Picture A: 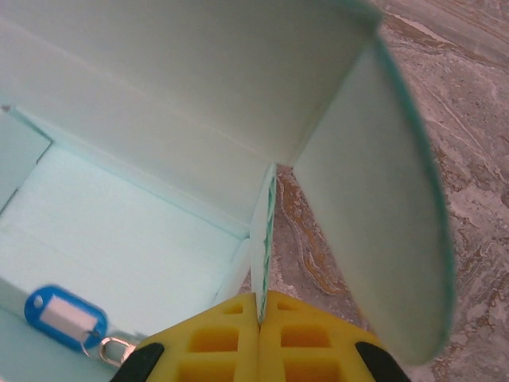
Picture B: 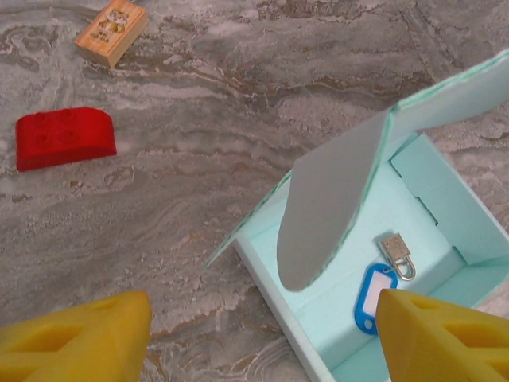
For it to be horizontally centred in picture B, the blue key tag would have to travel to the left.
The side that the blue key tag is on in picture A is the left.
